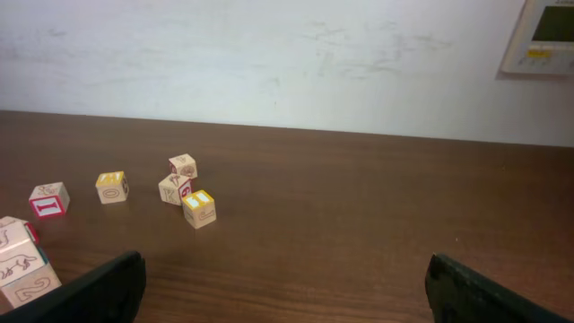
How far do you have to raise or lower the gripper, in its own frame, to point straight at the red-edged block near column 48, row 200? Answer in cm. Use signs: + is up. -12.5
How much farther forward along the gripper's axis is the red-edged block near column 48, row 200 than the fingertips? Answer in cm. 23.4
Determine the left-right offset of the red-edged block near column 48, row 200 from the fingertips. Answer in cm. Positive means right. -29.7
